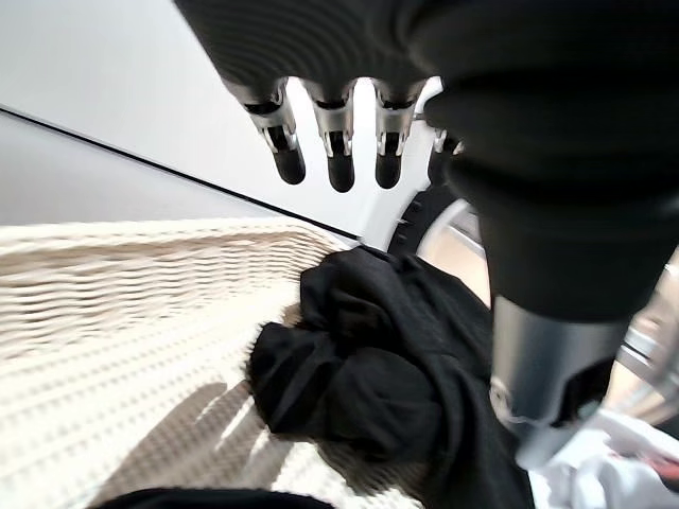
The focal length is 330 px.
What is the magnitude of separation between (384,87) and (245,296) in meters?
0.219

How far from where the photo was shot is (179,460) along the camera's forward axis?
0.164 meters

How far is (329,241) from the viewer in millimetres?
354

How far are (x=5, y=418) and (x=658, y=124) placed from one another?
8.88 inches

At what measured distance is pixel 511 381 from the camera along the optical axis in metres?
0.078

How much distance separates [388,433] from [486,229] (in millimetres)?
183

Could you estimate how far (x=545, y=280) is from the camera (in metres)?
0.061

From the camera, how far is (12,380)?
0.153 m

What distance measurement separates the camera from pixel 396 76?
76 millimetres

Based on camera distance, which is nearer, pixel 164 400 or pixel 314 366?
pixel 164 400

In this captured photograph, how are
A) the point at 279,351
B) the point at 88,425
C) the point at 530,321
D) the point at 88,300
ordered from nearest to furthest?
the point at 530,321 < the point at 88,425 < the point at 88,300 < the point at 279,351

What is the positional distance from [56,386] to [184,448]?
0.226ft

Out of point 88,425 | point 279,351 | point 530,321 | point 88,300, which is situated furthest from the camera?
point 279,351

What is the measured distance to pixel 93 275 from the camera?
0.638ft

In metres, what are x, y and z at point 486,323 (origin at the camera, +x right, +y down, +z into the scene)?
(0.128, 0.046, 0.305)

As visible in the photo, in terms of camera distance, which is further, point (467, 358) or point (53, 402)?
point (467, 358)

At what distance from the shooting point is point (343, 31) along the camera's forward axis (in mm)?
63

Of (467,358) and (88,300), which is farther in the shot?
(467,358)

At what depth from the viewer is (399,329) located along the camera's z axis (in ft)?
0.840

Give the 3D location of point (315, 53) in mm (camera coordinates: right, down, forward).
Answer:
(-6, -45, 69)

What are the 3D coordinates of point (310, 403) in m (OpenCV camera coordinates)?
(-0.024, 0.087, 0.221)

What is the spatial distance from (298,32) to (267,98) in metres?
0.037

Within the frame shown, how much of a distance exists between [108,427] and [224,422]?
5.5cm
